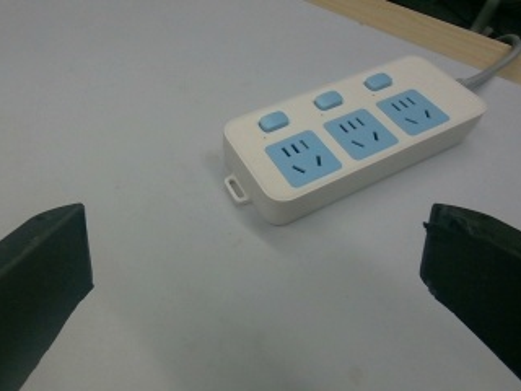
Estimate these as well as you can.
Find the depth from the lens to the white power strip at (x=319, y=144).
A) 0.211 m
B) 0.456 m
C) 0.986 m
A
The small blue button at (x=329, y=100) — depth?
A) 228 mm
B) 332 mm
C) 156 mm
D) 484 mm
A
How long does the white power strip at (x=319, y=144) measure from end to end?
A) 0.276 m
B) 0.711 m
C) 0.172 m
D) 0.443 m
C
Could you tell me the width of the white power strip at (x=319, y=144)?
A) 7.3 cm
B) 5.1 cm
A
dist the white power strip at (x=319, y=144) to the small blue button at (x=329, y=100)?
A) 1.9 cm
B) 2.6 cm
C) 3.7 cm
C
